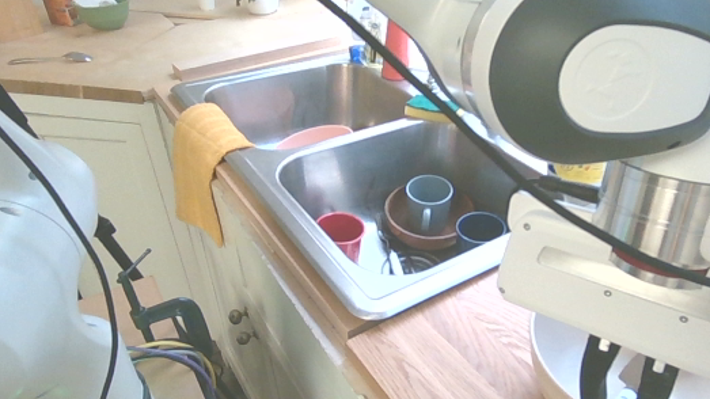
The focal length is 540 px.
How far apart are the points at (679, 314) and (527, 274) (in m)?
0.096
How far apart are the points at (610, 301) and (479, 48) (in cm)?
18.8
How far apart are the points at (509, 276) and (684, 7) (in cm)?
20.9
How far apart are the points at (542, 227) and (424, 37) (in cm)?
14.5
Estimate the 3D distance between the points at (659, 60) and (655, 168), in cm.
8.3
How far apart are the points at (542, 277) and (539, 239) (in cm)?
2.7
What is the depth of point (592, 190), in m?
0.344
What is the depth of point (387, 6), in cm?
32.7
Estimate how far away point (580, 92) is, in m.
0.229
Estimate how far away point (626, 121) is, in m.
0.234
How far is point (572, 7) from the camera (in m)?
0.219
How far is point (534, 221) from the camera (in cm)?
35.8
